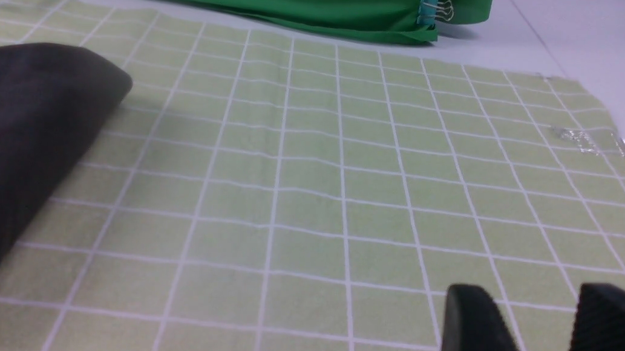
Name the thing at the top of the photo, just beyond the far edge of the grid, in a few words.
Green fabric item
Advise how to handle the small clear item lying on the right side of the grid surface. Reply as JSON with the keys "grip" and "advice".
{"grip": "light pinch", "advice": "Approach slowly from above, since it is see-through and hard to spot, and close the fingers gently."}
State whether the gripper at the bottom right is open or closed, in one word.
Open
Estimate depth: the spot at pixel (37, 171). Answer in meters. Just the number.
0.317
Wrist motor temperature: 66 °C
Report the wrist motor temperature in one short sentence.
The wrist motor temperature is 66 °C.
